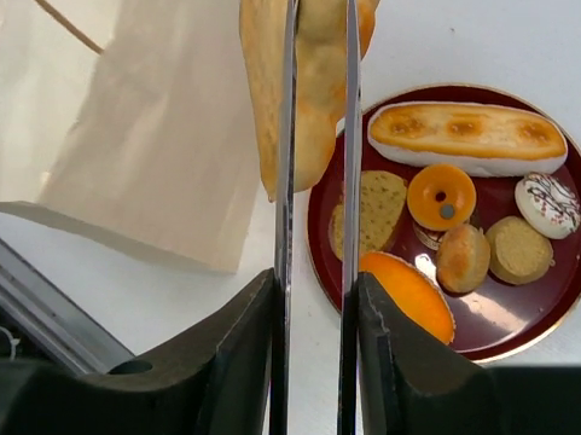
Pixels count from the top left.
Q: Test: the donut seen at [440, 195] width greater than 0.037 m? (yes/no)
A: Yes.
Q: what is distance between the bread seen at [486, 140] and the donut seen at [440, 195]
Answer in m.
A: Approximately 0.071 m.
Q: how far is the plate seen at [501, 317] from the bag seen at [123, 148] in real life
Answer in m.
A: Approximately 0.381 m.
Q: The donut seen at [440, 195] vs the bag seen at [123, 148], which is nearer the lens?
A: The bag.
